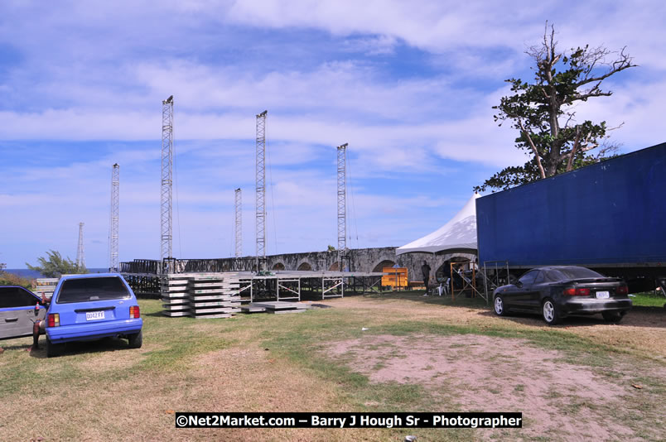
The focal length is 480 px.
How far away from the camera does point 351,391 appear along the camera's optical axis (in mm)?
5793

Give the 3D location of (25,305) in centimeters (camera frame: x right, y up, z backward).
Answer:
(-684, -189, -1072)

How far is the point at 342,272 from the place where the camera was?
24.7m

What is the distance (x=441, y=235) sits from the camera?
75.7ft

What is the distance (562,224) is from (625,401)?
10007 mm

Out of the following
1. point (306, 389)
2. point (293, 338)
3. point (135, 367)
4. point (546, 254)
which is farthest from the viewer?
point (546, 254)

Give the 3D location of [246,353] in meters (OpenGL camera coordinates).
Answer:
(-1.56, -2.38, -8.70)

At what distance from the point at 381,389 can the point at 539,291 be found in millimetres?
6886

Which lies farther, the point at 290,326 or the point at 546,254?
the point at 546,254

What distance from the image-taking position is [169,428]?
4762mm

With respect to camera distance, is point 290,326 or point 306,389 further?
point 290,326

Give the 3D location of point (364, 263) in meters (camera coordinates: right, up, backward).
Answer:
(2.33, -3.20, -36.22)

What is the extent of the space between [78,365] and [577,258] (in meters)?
12.5

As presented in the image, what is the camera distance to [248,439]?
4.46 meters

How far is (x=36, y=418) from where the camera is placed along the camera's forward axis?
515cm

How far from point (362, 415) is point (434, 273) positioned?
85.6ft

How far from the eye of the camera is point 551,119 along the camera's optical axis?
82.5 ft

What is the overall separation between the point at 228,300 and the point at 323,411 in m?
11.1

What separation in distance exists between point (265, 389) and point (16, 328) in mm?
7580

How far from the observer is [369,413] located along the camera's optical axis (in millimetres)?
4934

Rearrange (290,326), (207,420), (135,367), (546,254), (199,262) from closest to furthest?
(207,420) < (135,367) < (290,326) < (546,254) < (199,262)

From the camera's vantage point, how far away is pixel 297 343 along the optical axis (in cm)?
948

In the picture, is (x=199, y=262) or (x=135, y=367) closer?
(x=135, y=367)
